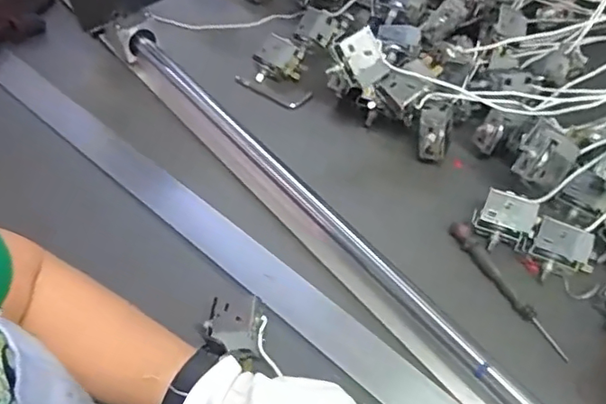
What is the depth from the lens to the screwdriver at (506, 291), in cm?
44.7
